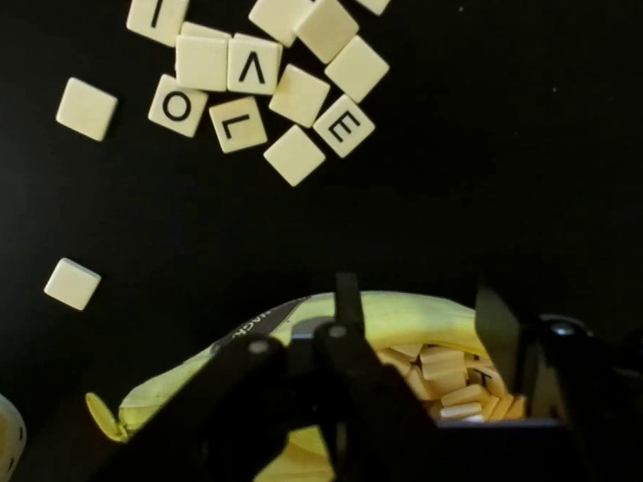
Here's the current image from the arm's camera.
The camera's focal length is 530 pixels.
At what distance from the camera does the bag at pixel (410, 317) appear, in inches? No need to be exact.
8 in
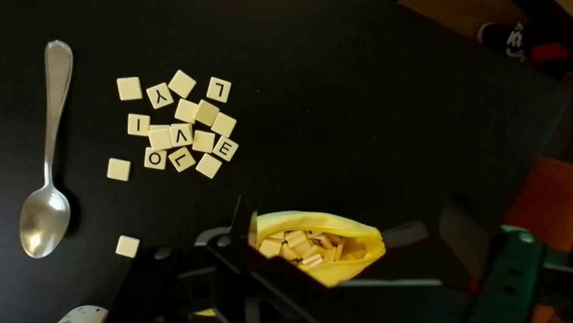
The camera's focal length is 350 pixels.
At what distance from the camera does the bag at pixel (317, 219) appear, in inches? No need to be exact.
12 in
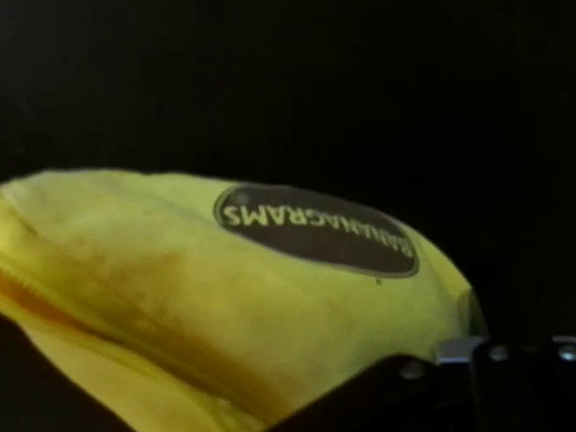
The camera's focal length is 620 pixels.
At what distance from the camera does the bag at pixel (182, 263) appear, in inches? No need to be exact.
5 in
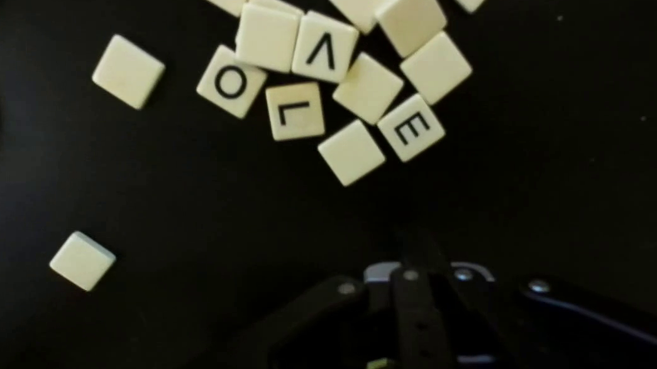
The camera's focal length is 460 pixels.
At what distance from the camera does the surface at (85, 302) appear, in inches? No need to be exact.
8 in
